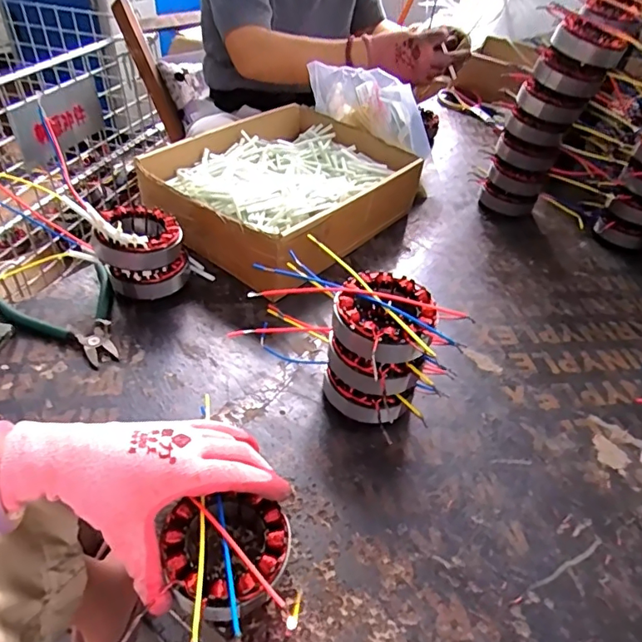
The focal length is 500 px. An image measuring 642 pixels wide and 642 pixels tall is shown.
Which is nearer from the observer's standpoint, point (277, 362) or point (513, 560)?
point (513, 560)

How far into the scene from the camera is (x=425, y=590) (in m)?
0.361

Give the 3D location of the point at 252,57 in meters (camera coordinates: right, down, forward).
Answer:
(-0.120, -0.459, 0.866)

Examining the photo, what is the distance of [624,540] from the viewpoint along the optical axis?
404 millimetres

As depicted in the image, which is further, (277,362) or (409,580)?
(277,362)

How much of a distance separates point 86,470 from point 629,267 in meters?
0.735

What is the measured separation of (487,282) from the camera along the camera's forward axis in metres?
0.650

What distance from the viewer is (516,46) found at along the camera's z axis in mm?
1209

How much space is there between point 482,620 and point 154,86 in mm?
1249

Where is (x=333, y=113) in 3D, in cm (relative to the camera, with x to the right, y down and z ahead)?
(1.9, -33.1, 79.1)

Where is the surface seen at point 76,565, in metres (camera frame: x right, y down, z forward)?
(-0.246, 0.247, 0.500)

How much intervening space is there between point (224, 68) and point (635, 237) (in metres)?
0.804

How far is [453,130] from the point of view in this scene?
0.992m

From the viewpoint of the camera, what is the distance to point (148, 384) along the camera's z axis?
475 mm

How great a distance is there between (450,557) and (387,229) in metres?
0.461

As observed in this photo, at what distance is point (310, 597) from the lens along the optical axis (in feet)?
1.148

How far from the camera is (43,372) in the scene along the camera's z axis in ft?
1.546

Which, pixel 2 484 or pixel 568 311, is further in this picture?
pixel 568 311

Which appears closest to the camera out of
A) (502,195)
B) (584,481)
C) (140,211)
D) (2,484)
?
(2,484)

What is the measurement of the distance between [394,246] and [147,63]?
82.4cm

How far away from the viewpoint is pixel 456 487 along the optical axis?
425 mm

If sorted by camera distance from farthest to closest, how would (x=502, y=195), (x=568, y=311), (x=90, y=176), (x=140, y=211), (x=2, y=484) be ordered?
(x=90, y=176)
(x=502, y=195)
(x=568, y=311)
(x=140, y=211)
(x=2, y=484)

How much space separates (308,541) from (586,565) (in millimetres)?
217
